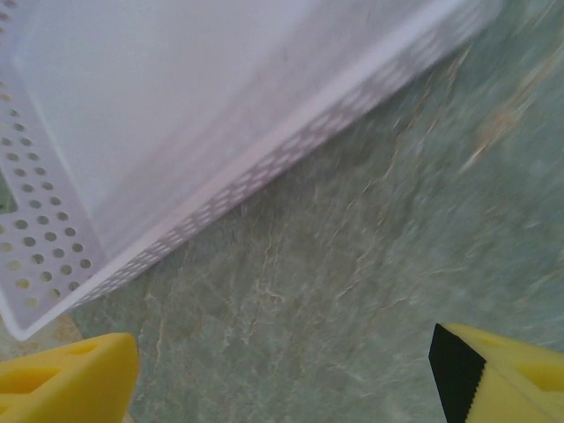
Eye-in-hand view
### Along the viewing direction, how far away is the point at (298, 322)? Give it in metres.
roughly 0.218m

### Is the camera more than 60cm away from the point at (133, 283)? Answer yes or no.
no

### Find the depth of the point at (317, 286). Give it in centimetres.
roughly 20.7cm

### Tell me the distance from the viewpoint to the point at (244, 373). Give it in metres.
roughly 0.247m

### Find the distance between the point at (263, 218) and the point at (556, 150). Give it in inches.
roughly 5.8in

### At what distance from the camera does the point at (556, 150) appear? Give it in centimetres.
roughly 14.1cm

